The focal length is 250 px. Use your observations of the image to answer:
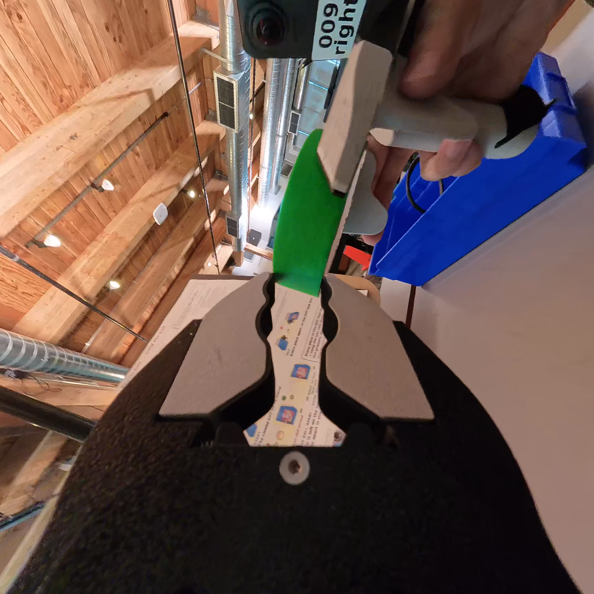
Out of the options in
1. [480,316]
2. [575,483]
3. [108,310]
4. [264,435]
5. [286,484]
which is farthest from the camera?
[108,310]

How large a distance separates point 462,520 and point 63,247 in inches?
151.87

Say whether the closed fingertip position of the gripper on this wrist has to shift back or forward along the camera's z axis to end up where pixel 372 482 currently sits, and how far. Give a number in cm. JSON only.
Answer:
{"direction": "back", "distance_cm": 9.6}

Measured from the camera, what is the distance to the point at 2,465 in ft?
10.163

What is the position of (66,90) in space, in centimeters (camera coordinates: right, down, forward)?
(-206.1, -184.0, 222.4)

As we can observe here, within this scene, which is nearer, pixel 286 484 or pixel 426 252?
pixel 286 484

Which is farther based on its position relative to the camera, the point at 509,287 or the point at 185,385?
the point at 509,287

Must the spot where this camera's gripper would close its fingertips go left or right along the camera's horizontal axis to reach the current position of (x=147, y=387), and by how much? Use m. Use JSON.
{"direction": "left", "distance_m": 0.041}

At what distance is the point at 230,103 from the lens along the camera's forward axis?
3.460m

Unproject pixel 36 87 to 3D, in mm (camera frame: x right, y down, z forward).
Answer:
(-2108, -1695, 2018)

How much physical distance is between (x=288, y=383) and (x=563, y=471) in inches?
11.26

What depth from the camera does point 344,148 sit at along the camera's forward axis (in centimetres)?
8.7

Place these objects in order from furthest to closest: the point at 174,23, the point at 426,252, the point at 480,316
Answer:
the point at 174,23 → the point at 426,252 → the point at 480,316

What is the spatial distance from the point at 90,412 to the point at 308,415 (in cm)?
452.6

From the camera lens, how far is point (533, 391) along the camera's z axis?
21.8cm

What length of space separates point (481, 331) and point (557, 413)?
0.116m

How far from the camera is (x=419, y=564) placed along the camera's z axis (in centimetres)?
3.8

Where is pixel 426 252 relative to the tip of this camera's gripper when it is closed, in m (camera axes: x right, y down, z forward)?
(0.207, -0.060, 0.254)

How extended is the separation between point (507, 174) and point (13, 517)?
5.465m

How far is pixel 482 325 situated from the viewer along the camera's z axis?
30.0cm

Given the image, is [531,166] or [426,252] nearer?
[531,166]

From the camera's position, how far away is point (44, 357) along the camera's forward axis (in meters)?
2.132

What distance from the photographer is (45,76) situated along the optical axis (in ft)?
6.712

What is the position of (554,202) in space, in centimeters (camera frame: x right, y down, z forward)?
(28.0, -10.3, 27.2)

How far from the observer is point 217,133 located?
4.297 meters

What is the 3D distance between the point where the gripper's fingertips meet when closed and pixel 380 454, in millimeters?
103

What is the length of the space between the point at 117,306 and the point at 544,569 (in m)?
4.979
